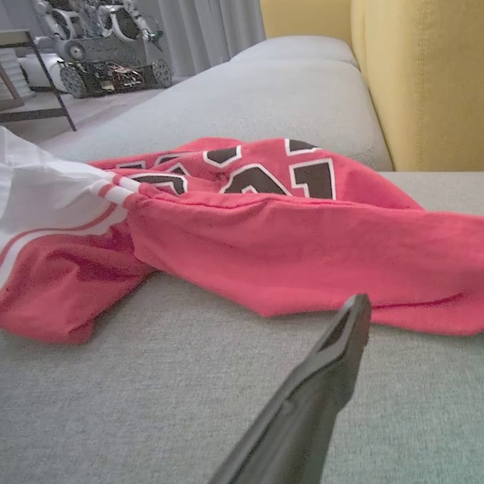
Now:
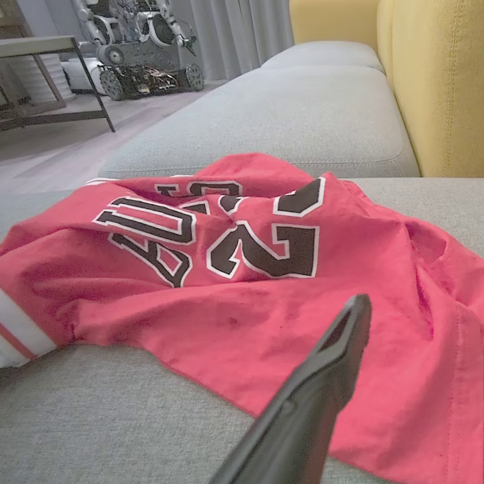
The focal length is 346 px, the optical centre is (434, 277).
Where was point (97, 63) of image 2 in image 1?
[57, 59]
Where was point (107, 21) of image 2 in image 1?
[67, 15]
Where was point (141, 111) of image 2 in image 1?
[104, 109]
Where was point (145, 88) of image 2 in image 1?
[109, 85]
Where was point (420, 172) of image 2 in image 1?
[393, 167]
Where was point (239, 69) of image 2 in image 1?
[209, 65]
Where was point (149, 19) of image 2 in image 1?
[112, 13]
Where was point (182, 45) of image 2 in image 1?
[147, 40]
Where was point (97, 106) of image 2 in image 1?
[57, 105]
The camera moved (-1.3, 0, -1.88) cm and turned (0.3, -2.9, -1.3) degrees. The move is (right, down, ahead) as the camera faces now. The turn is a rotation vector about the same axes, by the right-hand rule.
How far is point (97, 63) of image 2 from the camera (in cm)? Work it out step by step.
Same point in image 1: (57, 59)
Lens distortion: too large to triangulate
Estimated depth ~ 232.2 cm
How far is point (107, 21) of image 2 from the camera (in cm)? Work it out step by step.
Same point in image 1: (67, 15)
Lens distortion: too large to triangulate
Estimated depth ~ 243.3 cm
